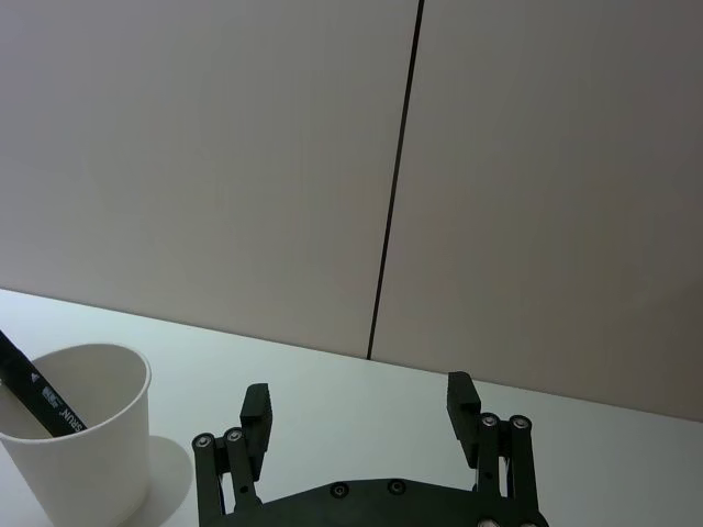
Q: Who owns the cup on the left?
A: I can't tell from the photo.
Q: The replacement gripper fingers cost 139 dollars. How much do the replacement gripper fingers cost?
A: 139 dollars
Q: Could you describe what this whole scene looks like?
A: A pale cup with a dark, pen-like object leaning in it stands on a light surface at the left. Behind it is a plain, greyish panelled wall with a dark seam running down it. The two black fingers of a gripper reach in from the bottom edge.
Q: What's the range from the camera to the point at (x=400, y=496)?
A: Around 107mm.
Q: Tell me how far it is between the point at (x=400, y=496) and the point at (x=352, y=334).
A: Approximately 376mm.
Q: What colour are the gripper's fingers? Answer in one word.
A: Black
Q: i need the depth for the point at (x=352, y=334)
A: Its depth is about 483mm.
